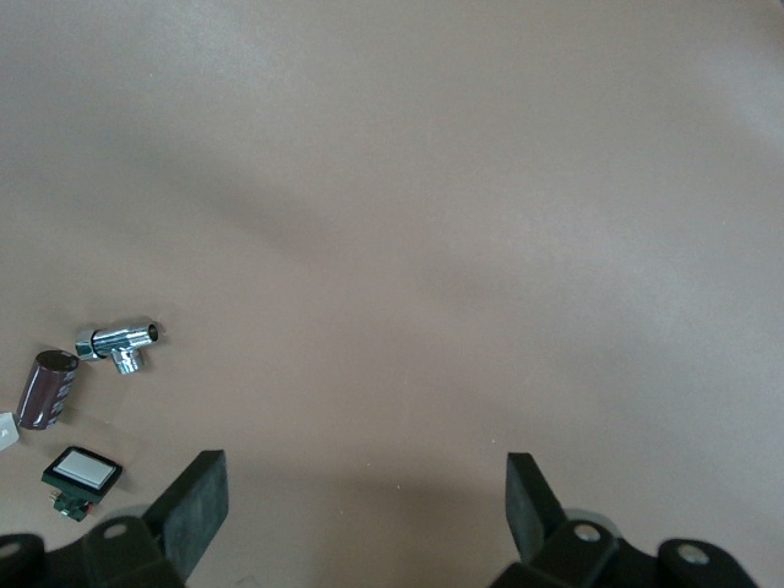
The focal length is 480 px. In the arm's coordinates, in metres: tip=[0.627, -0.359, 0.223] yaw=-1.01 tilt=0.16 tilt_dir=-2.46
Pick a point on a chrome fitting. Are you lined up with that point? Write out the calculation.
Chrome fitting: at (124, 342)
Where the gripper would land: (377, 307)
Gap right in the picture ≈ -0.200 m
Gap up in the picture ≈ -0.018 m
Picture right, in the arm's axes = (cos(yaw), sin(yaw)) = (cos(-1.01), sin(-1.01)) = (0.532, -0.847)
Picture up, in the arm's axes = (-sin(yaw), cos(yaw)) = (0.847, 0.532)
Move = gap right × picture right + gap up × picture up = -0.200 × (0.532, -0.847) + (-0.018) × (0.847, 0.532) = (-0.122, 0.160) m
Target = tip + move = (0.627, -0.359) + (-0.122, 0.160) = (0.505, -0.199) m
Distance to move = √((-0.122)² + 0.160²) = 0.201 m
Lined up (within 0.02 m)? 0.201 ≥ 0.02, so no
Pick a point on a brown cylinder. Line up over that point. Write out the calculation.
Brown cylinder: at (53, 370)
Where the gripper would land: (377, 307)
Gap right in the picture ≈ -0.259 m
Gap up in the picture ≈ -0.039 m
Picture right, in the arm's axes = (cos(yaw), sin(yaw)) = (cos(-1.01), sin(-1.01)) = (0.532, -0.847)
Picture up, in the arm's axes = (-sin(yaw), cos(yaw)) = (0.847, 0.532)
Move = gap right × picture right + gap up × picture up = -0.259 × (0.532, -0.847) + (-0.039) × (0.847, 0.532) = (-0.171, 0.199) m
Target = tip + move = (0.627, -0.359) + (-0.171, 0.199) = (0.456, -0.160) m
Distance to move = √((-0.171)² + 0.199²) = 0.262 m
Lined up to begin with (within 0.02 m)? 0.262 ≥ 0.02, so no
